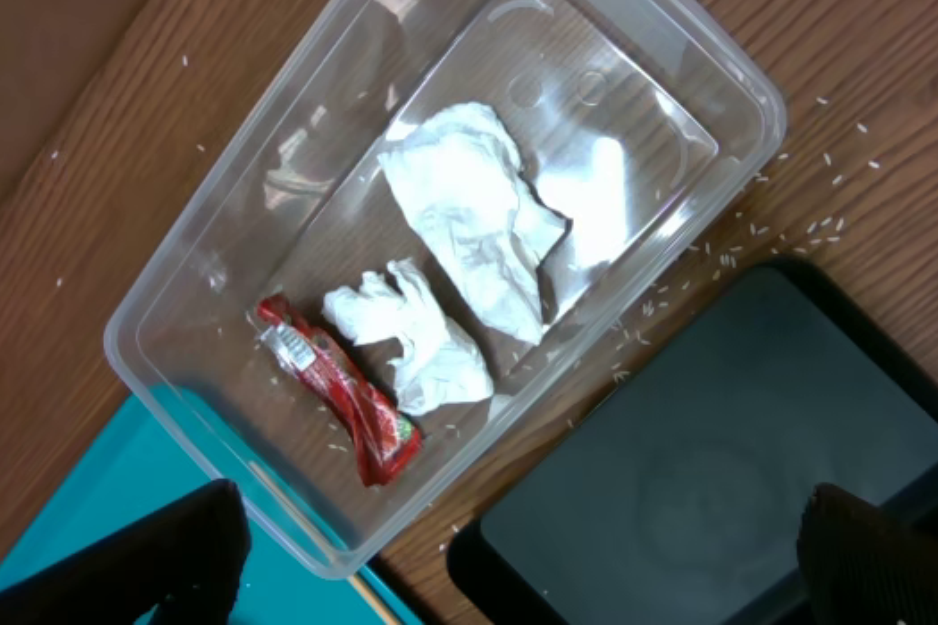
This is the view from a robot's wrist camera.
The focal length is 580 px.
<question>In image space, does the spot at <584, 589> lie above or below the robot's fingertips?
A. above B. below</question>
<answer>B</answer>
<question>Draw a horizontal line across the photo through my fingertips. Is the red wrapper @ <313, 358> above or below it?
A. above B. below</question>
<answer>A</answer>
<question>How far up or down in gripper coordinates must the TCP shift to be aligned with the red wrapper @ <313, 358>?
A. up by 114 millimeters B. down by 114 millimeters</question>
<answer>B</answer>
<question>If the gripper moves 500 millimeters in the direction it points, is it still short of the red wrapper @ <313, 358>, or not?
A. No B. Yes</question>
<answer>A</answer>
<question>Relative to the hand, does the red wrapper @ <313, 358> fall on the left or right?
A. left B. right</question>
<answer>A</answer>
